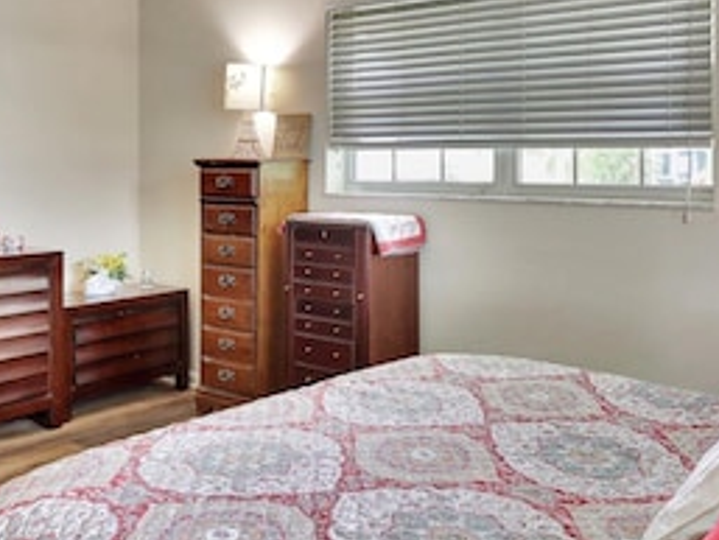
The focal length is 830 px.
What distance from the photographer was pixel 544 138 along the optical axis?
3.41 m

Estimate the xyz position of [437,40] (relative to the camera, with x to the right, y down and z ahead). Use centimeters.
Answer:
(37, -106, 372)

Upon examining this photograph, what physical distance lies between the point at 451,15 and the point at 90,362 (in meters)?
2.55

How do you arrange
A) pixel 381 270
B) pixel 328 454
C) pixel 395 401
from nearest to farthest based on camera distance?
pixel 328 454
pixel 395 401
pixel 381 270

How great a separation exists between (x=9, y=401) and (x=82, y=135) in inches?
60.9

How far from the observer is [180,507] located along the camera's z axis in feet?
5.40

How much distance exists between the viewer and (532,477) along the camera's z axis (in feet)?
5.91

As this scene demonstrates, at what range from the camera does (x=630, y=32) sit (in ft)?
10.2

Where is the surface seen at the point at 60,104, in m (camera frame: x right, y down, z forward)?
(-1.66, -0.94, 4.69)

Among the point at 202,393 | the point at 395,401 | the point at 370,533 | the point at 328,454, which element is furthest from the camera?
the point at 202,393

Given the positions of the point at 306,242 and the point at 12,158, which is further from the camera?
the point at 12,158

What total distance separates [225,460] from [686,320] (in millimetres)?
1955

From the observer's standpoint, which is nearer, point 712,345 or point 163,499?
point 163,499

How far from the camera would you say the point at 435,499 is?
1.68 metres

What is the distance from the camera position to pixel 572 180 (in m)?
3.41

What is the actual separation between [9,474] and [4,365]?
60 cm

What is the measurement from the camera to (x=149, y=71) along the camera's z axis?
4.99 m

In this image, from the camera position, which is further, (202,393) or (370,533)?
(202,393)

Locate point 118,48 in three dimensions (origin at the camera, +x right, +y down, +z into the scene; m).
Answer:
(-1.42, -1.33, 4.94)

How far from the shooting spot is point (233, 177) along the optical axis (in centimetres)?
410

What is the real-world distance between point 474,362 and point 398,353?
1.16 meters

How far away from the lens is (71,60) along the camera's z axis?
4.71 meters

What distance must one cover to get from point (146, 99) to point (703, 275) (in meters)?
3.41
